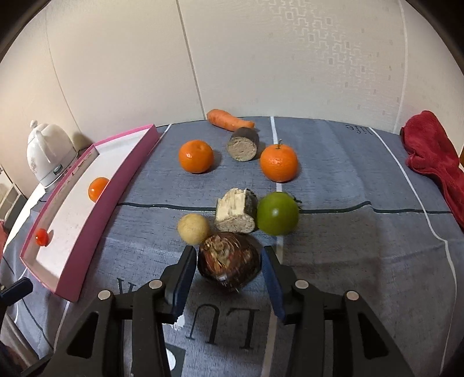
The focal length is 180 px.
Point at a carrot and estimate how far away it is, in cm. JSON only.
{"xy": [219, 118], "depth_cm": 26.3}
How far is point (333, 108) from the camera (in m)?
0.243
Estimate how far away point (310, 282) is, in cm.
10.8
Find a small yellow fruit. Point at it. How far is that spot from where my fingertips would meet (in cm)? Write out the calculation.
Where the fingertips would meet: pixel (229, 251), depth: about 12.9 cm
Small yellow fruit: pixel (192, 227), depth: about 13.2 cm
Ahead = object depth - fingertip depth = 13.2 - 12.9 = 0.3 cm
Right of the fingertips: about -2.8 cm
Down from the fingertips: about -1.8 cm
Distance = sqrt(ahead^2 + right^2 + down^2) = sqrt(0.3^2 + (-2.8)^2 + (-1.8)^2) = 3.3 cm
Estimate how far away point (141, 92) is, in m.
0.278
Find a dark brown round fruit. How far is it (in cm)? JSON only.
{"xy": [229, 261], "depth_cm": 10.7}
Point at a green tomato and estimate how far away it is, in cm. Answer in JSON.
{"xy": [277, 210], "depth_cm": 12.1}
